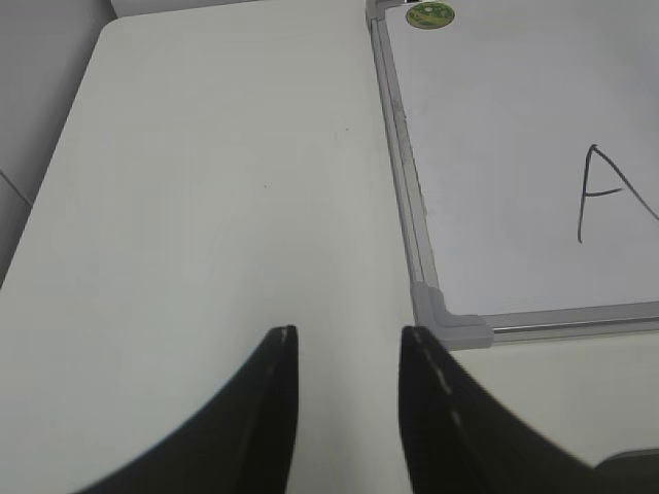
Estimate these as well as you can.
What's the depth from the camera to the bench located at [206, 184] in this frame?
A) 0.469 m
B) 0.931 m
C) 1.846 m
A
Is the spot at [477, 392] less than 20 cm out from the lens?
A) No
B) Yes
B
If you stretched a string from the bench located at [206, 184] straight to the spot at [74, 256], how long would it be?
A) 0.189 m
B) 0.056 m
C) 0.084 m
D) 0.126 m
D
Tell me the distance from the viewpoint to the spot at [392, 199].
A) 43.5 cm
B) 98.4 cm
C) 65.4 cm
A
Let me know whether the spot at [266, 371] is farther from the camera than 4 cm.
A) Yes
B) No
A
